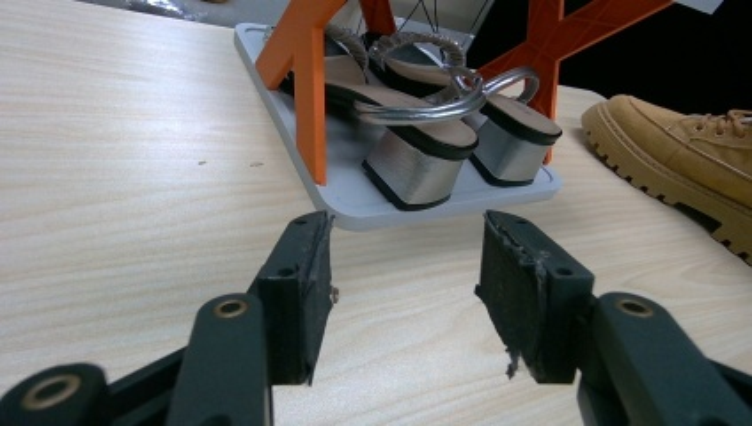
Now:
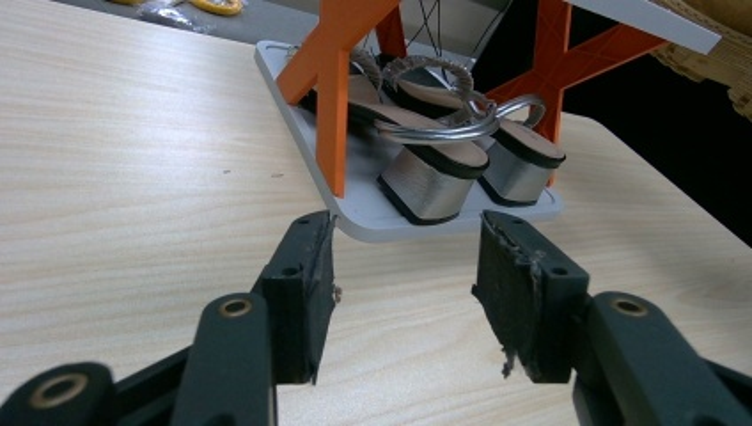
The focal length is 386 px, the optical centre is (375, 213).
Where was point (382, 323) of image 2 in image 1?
[367, 316]
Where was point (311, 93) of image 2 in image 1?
[290, 75]
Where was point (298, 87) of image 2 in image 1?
[276, 70]
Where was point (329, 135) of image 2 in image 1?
[307, 120]
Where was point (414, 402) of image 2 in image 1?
[400, 397]
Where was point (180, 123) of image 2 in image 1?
[152, 113]
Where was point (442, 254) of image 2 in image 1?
[432, 240]
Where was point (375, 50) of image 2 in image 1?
[361, 29]
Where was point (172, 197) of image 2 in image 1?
[143, 193]
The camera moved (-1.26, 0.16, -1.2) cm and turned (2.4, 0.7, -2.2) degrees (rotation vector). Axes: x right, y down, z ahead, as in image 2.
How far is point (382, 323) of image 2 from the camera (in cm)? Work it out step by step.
In image 1: (367, 316)
Lens distortion: small
With the camera's turn undone = (367, 316) rotated by (-2.4, -0.7, 2.2) degrees = (358, 333)
Parallax in x = 358 - 382 = -24 px
Pixels from centre = 358 - 375 = -17 px
Depth = (focal length · move right - pixels from centre · move ahead) / parallax = (386 · (-1.26) - (-17) · (-1.2)) / (-24) = (-486.36 - 20.4) / (-24) = -506.76 / (-24) = 21.1 cm
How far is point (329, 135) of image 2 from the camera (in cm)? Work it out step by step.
In image 1: (307, 120)
Lens distortion: small
With the camera's turn undone = (307, 120) rotated by (-2.4, -0.7, 2.2) degrees = (306, 134)
Parallax in x = 306 - 329 = -23 px
Pixels from centre = 306 - 375 = -69 px
Depth = (focal length · move right - pixels from centre · move ahead) / parallax = (386 · (-1.26) - (-69) · (-1.2)) / (-23) = (-486.36 - 82.8) / (-23) = -569.16 / (-23) = 24.7 cm
